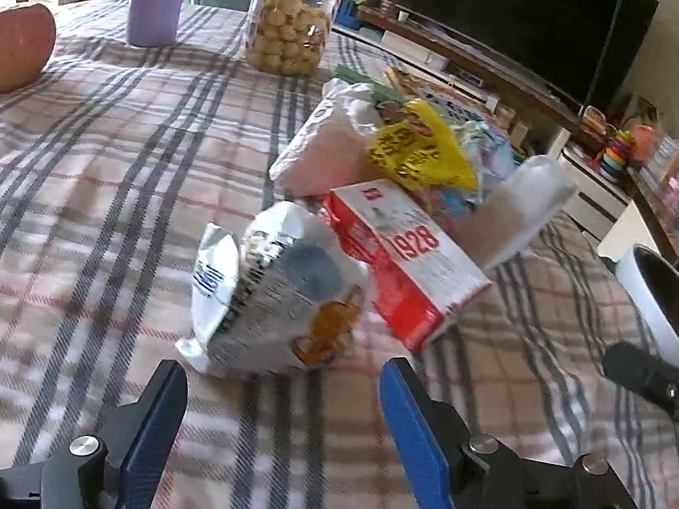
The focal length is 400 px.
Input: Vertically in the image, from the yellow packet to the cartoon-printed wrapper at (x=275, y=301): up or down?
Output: down
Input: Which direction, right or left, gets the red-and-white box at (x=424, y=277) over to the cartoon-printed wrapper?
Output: left
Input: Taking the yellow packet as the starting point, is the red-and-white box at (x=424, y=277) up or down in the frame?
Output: down
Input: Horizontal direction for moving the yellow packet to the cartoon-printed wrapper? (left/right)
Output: left
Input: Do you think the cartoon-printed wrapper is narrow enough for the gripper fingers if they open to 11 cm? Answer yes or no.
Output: yes
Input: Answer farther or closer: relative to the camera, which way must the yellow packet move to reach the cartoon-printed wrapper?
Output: closer
